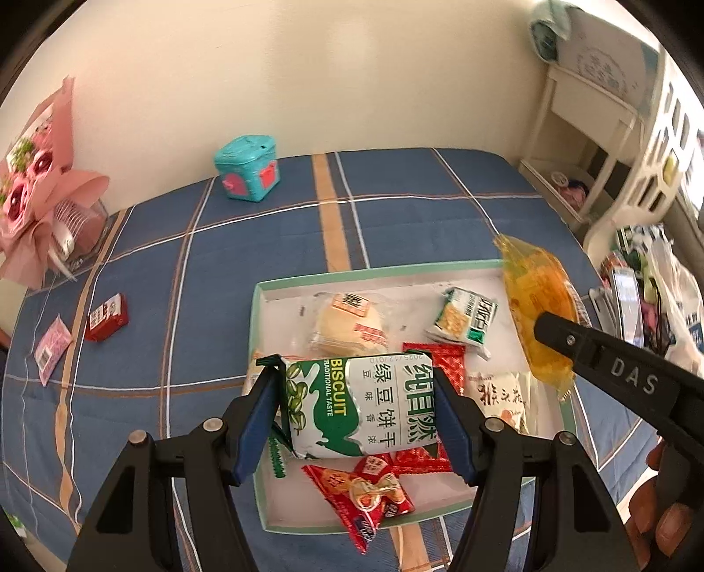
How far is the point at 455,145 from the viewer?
48.0 cm

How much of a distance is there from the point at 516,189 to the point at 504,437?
1.690 ft

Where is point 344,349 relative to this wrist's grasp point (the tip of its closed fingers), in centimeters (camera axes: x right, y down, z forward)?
(-0.5, 0.3, 7.7)

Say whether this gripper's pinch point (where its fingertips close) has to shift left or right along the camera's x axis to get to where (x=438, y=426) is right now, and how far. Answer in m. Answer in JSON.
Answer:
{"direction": "right", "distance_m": 0.033}

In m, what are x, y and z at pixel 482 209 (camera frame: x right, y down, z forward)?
(0.207, -0.144, 0.370)

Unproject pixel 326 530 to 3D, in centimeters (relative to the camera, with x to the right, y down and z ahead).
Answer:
(-1.9, 17.4, 15.0)

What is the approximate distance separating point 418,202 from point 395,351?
234mm

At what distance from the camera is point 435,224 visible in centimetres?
34.6

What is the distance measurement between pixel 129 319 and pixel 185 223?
0.174 metres

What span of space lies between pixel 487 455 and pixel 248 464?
0.070 metres

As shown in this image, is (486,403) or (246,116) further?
(246,116)

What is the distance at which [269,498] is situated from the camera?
17.3 centimetres

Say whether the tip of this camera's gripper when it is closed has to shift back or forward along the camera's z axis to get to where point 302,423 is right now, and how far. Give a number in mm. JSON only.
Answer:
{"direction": "back", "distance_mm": 41}

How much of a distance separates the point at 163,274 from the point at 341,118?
0.391 meters

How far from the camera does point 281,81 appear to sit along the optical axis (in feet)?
1.054

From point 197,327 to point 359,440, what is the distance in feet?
0.816

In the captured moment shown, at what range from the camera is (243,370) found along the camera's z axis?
0.242 metres

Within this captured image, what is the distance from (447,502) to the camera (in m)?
0.171

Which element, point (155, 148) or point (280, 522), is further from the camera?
point (155, 148)

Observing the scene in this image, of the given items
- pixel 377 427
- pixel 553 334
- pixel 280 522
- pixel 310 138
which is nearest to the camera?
pixel 377 427

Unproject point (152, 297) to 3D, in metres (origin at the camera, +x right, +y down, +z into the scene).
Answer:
(-0.261, -0.005, 0.285)

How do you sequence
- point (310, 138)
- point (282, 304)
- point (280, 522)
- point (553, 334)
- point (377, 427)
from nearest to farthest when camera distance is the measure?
point (377, 427), point (553, 334), point (280, 522), point (282, 304), point (310, 138)

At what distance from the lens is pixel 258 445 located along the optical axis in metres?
0.077

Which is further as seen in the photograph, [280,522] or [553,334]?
[280,522]

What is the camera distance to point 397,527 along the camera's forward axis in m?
0.166

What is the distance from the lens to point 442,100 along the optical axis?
0.391 m

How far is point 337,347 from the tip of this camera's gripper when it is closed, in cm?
7.9
